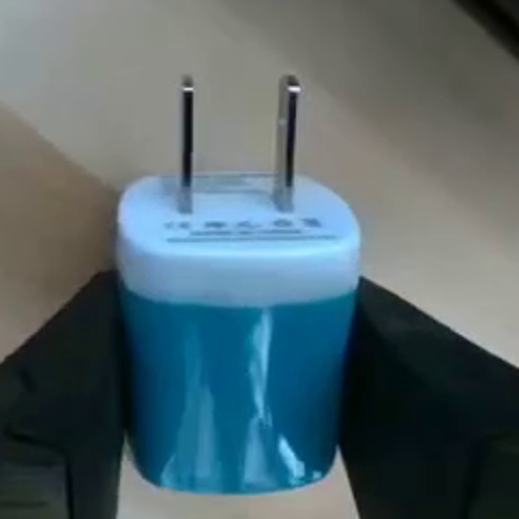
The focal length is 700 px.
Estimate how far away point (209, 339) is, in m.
0.085
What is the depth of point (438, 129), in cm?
10.8
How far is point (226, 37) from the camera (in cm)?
10.2
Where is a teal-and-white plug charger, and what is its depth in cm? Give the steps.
Location: (236, 344)
Edges: (121, 285), (357, 285)
Apparent span = 357 − 121 = 236 px
True span ≈ 3.0 cm
Distance from the camera = focal length × true span ÷ apparent span = 700 × 3.0 ÷ 236 = 8.9 cm
